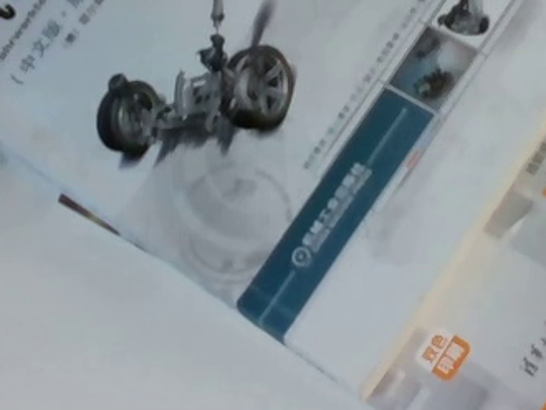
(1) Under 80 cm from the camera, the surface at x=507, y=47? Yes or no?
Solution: yes
